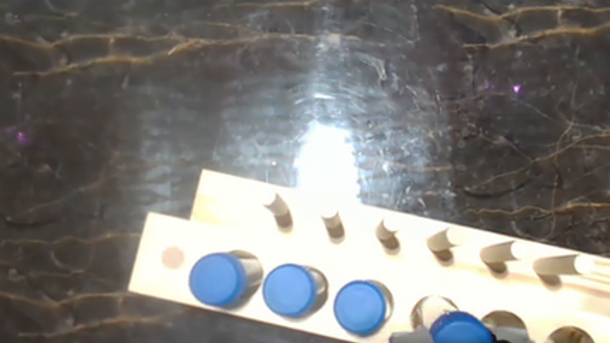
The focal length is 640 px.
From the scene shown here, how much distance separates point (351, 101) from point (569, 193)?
13.4cm

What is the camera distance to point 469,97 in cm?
36.4

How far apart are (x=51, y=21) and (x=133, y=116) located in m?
0.074

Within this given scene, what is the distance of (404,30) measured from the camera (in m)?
0.372

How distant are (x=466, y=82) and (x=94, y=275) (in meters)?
0.236

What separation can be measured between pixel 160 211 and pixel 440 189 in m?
0.158

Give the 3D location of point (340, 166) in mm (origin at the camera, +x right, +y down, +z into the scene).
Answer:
(20, -3, 363)

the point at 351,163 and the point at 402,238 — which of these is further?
the point at 351,163

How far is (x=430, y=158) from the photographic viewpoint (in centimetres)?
36.0

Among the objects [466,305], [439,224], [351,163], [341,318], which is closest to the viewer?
[341,318]

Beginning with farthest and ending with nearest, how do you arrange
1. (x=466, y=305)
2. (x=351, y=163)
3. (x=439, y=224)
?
(x=351, y=163)
(x=439, y=224)
(x=466, y=305)

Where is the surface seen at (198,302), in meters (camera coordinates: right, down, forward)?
(-0.045, 0.056, 0.273)

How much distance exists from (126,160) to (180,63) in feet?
0.209

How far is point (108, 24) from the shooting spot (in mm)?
384

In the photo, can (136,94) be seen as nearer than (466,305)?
No

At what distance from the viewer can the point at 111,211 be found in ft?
1.205

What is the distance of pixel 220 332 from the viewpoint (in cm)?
35.3

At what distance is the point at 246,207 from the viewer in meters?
0.355

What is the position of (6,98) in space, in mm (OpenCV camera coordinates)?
(-169, -41, 381)

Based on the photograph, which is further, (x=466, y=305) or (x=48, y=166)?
(x=48, y=166)

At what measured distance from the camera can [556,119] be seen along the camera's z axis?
35.9 centimetres

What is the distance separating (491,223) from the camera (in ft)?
1.154

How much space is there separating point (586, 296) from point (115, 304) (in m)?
0.256
